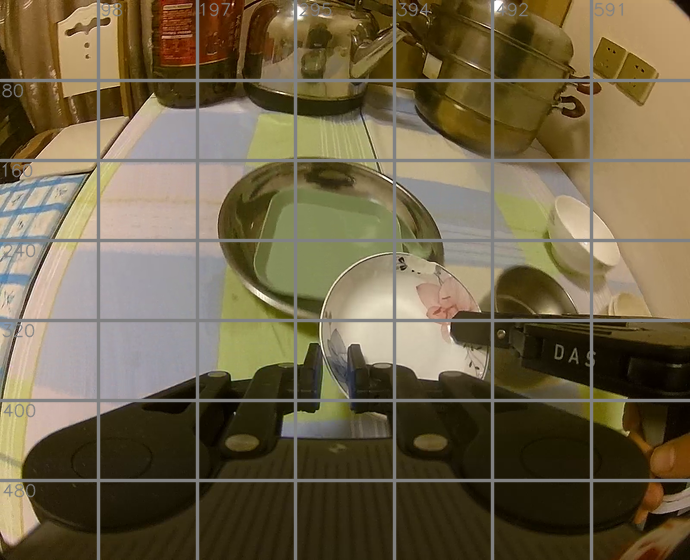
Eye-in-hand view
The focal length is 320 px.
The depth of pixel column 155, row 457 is 4.9 cm.
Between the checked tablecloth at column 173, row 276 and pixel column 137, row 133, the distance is 29.6 cm.
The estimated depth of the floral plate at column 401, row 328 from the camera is 19.7 cm.
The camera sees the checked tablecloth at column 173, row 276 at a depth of 26.9 cm.
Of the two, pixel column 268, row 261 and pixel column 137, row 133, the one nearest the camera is pixel column 268, row 261.
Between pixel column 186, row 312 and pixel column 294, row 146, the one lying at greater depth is pixel column 294, row 146.
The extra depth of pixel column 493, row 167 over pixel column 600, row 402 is 24.0 cm.
